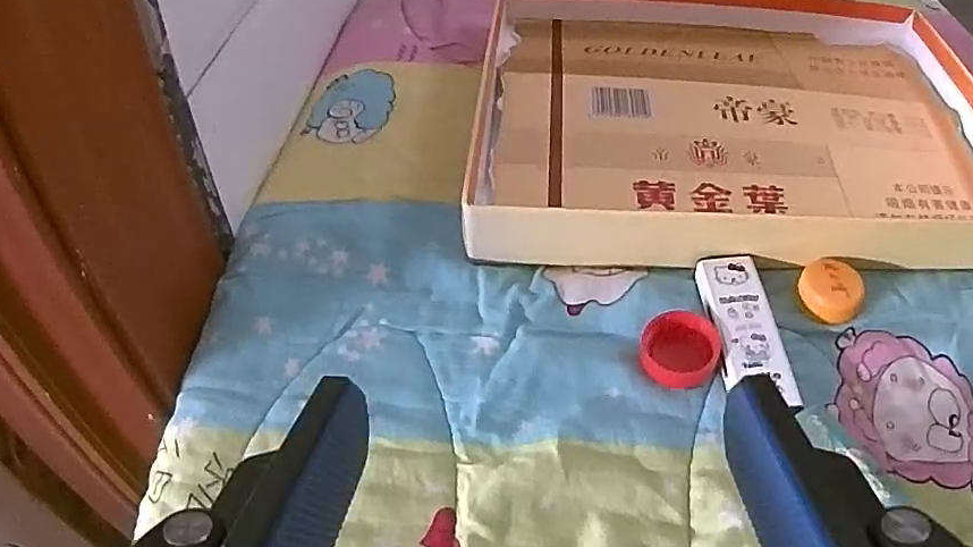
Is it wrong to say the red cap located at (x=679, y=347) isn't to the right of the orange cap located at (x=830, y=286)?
no
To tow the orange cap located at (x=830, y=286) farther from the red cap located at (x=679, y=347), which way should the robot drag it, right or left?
right
